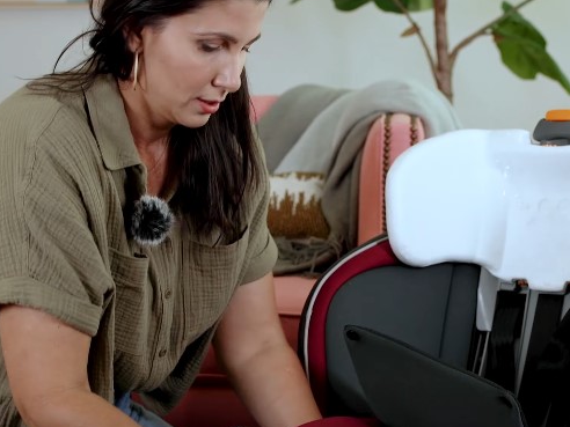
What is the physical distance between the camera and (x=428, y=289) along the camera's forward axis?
131 cm

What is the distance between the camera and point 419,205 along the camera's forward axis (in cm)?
128

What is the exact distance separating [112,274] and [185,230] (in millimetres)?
127

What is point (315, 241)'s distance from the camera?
2266mm

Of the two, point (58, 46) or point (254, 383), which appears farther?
point (58, 46)

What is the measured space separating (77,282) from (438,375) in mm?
357

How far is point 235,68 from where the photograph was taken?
3.73 ft

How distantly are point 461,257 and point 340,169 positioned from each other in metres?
0.97

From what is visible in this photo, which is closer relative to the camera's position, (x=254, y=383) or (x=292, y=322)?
(x=254, y=383)

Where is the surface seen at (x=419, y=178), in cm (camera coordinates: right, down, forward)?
(16, -4, 129)

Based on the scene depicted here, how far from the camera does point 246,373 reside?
1348 mm

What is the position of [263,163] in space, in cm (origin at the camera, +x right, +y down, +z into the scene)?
(-3, -6, 136)

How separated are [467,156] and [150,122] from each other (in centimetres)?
38

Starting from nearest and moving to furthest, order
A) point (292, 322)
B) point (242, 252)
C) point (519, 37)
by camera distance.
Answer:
1. point (242, 252)
2. point (292, 322)
3. point (519, 37)

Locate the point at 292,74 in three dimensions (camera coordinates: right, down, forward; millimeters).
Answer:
(22, -397, 3107)

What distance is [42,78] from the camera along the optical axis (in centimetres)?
121

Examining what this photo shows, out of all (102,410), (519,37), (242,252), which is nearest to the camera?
(102,410)

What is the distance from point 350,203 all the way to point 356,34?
3.26 ft

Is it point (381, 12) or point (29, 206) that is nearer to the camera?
point (29, 206)

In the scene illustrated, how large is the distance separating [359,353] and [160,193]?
0.32 metres

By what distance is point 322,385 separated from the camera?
1290mm

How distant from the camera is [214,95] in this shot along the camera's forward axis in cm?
115

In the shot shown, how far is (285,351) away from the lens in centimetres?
136
